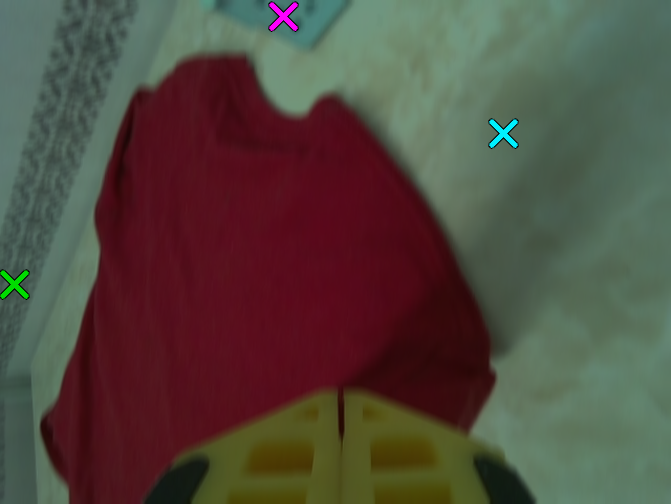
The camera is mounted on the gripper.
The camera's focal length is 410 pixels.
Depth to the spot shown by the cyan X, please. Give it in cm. 19.7 cm
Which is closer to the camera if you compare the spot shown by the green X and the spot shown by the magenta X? the spot shown by the magenta X
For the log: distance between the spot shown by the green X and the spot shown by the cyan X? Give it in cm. 82.1 cm
